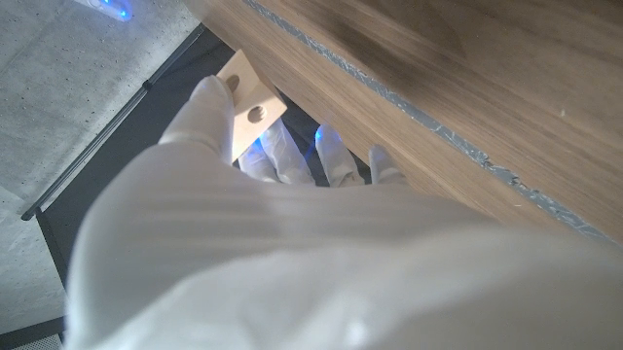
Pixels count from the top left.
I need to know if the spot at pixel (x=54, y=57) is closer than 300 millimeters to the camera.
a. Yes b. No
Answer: b
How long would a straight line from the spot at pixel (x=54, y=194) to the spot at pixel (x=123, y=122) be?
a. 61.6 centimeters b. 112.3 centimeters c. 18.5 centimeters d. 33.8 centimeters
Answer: d
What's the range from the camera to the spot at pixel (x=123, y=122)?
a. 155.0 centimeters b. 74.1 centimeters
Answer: b
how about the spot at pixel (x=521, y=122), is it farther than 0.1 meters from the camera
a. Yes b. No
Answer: a
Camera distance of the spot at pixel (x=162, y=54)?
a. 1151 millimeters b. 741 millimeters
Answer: b
